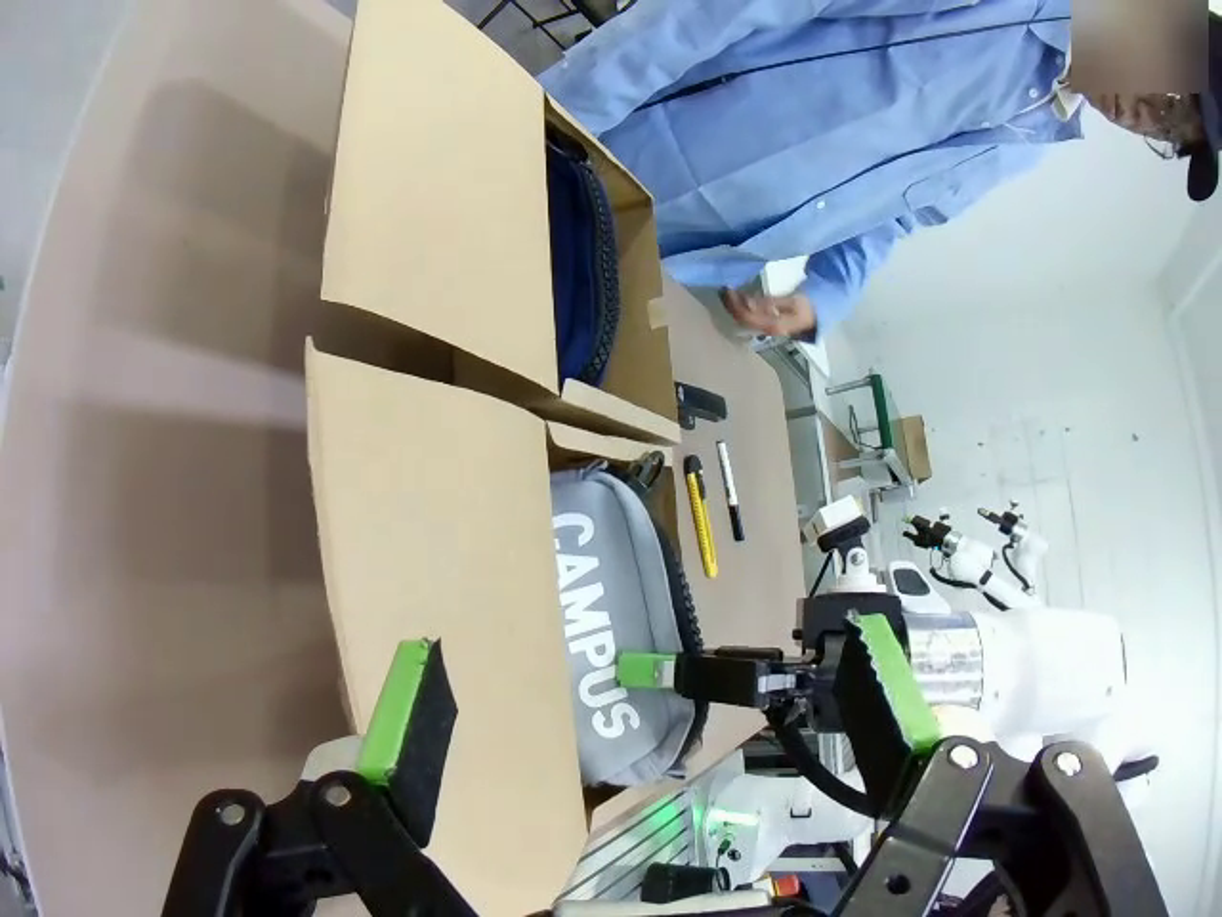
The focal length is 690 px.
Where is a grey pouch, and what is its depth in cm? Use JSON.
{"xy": [625, 600], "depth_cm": 42.2}
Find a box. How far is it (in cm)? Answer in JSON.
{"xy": [440, 247], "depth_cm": 31.2}
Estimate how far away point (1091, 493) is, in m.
2.639
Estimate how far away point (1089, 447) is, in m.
2.673
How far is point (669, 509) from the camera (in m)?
0.559
